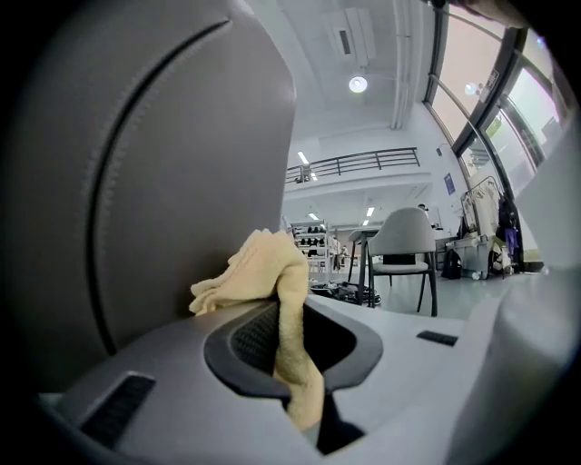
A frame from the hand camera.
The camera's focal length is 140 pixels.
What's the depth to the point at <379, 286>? 185 cm
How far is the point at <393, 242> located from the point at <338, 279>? 236 cm
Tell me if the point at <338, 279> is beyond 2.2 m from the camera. Yep
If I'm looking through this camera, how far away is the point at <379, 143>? 398 cm
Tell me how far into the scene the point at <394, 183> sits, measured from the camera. 334 cm
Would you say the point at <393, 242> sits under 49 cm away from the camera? Nope
